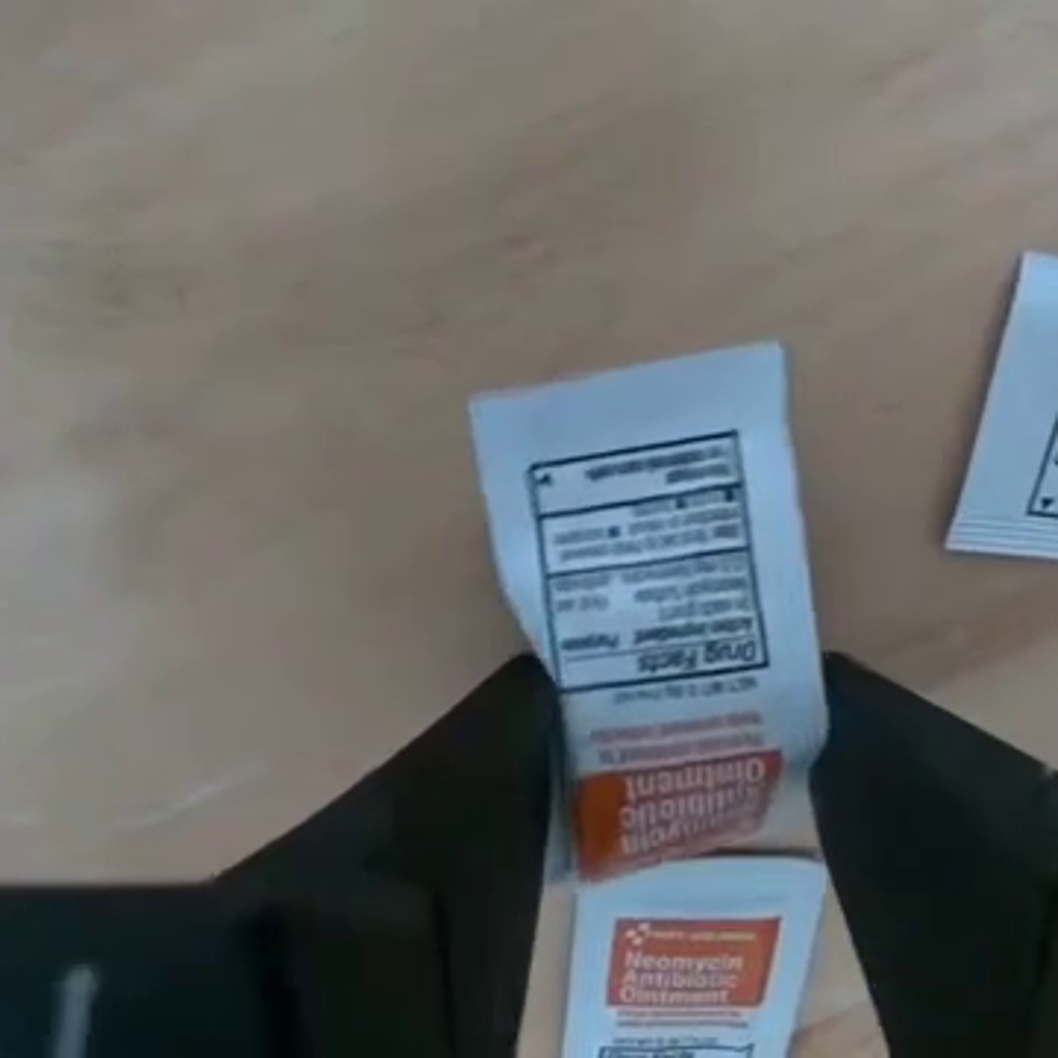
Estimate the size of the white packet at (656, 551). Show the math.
True span ≈ 5.3 cm
Edge pixels: (623, 367), (710, 850)
Apparent span = √((710 − 623)² + (850 − 367)²) = 491 px
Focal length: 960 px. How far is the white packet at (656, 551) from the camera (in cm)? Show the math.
Depth = focal length × true span / apparent span = 960 × 5.3 / 491 = 10.4 cm
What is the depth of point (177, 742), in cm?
10.7
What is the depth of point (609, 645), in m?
0.10
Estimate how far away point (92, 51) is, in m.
0.08
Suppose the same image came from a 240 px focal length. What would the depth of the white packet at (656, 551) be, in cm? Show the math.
Depth = focal length × true span / apparent span = 240 × 5.3 / 491 = 2.6 cm
